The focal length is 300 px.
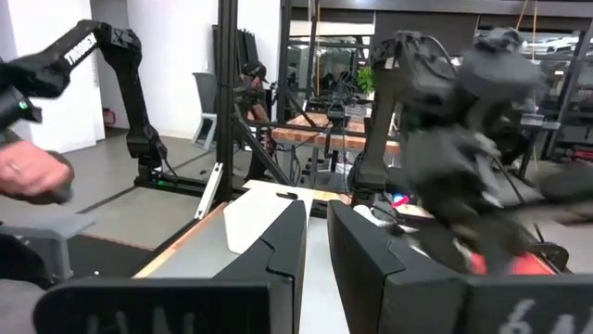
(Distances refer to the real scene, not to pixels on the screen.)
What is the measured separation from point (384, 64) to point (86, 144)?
4.511m

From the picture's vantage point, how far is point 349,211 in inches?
3.70

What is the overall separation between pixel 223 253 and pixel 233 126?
0.316m

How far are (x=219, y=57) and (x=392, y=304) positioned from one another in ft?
2.431

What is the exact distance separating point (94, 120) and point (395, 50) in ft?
15.057

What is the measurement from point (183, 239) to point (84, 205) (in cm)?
241.3

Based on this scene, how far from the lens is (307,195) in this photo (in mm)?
719

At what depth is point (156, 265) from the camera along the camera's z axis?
53.3cm

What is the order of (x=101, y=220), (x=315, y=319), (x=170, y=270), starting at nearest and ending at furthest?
(x=315, y=319) < (x=170, y=270) < (x=101, y=220)

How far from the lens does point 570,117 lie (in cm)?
407.1

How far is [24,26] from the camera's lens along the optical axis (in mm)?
3212

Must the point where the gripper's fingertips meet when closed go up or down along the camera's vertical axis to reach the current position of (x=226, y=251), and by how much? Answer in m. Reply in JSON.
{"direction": "down", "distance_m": 0.150}

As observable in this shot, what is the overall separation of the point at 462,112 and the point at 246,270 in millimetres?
283

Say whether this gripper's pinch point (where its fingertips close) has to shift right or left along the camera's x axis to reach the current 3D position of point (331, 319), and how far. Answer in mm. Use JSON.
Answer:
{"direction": "right", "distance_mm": 44}

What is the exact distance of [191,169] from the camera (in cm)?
336.3

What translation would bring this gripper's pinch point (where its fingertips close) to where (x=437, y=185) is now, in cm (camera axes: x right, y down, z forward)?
(11.6, -0.1, 15.6)

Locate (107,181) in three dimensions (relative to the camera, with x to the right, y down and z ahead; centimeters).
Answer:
(-185.8, 16.0, 297.8)

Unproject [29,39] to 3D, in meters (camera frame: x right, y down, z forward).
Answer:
(-2.886, -1.367, 3.259)

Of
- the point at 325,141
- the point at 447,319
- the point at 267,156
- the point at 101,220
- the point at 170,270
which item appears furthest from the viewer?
the point at 101,220

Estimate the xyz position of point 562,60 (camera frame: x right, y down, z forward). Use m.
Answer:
(3.478, -1.349, 3.869)

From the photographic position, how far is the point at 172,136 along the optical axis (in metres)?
4.470

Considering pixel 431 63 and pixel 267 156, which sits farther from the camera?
pixel 267 156

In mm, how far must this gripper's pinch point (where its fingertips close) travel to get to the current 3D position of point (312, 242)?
555

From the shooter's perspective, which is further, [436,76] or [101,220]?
[101,220]

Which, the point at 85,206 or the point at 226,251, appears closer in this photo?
the point at 226,251

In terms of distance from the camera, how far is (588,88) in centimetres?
390.3

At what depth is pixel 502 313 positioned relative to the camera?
1.42 inches
